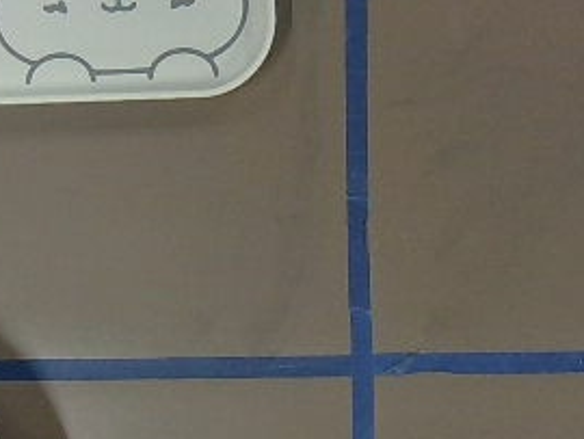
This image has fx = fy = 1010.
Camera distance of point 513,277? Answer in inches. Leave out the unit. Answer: 18.2
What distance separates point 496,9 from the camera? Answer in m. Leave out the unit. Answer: 0.463
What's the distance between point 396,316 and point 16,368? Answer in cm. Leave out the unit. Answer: 17.9
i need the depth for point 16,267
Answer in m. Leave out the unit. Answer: 0.466
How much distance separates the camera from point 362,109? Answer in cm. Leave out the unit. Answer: 46.3
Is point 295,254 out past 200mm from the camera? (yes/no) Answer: Yes.
